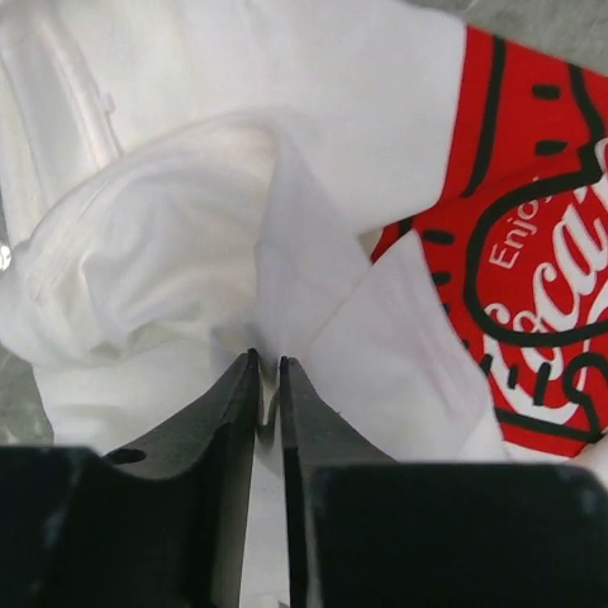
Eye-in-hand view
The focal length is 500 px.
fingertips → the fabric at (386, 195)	0.085 m
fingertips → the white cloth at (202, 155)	0.082 m
